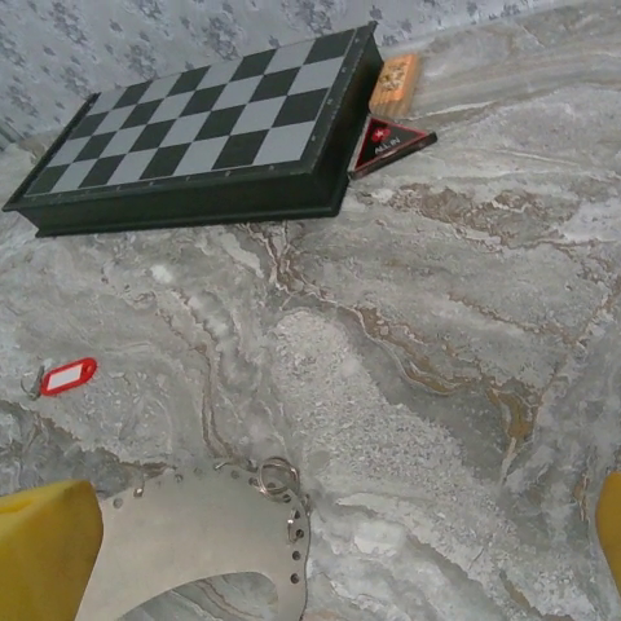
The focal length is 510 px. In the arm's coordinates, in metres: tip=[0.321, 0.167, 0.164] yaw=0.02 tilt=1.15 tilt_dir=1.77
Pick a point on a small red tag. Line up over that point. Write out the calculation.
Small red tag: pixel (70, 375)
Where the gripper would land: (488, 610)
Gap right in the image ~ -0.274 m
Gap up in the image ~ 0.170 m
Image right, in the arm's axes = (cos(yaw), sin(yaw)) = (cos(0.02), sin(0.02)) = (1.000, 0.020)
Image up, in the arm's axes = (-sin(yaw), cos(yaw)) = (-0.020, 1.000)
Move = gap right * image right + gap up * image up = -0.274 * (1.000, 0.020) + 0.170 * (-0.020, 1.000) = (-0.277, 0.165) m
Target = tip + move = (0.321, 0.167) + (-0.277, 0.165) = (0.044, 0.332) m
Length of the move = sqrt((-0.277)**2 + 0.165**2) = 0.322 m
Lined up already (within 0.02 m)? 0.322 >= 0.02, so no
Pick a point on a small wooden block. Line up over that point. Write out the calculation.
Small wooden block: pixel (391, 97)
Where the gripper would land: (488, 610)
Gap right in the image ~ -0.003 m
Gap up in the image ~ 0.347 m
Image right, in the arm's axes = (cos(yaw), sin(yaw)) = (cos(0.02), sin(0.02)) = (1.000, 0.020)
Image up, in the arm's axes = (-sin(yaw), cos(yaw)) = (-0.020, 1.000)
Move = gap right * image right + gap up * image up = -0.003 * (1.000, 0.020) + 0.347 * (-0.020, 1.000) = (-0.010, 0.347) m
Target = tip + move = (0.321, 0.167) + (-0.010, 0.347) = (0.311, 0.514) m
Length of the move = sqrt((-0.010)**2 + 0.347**2) = 0.347 m
Lined up already (within 0.02 m)? 0.347 >= 0.02, so no
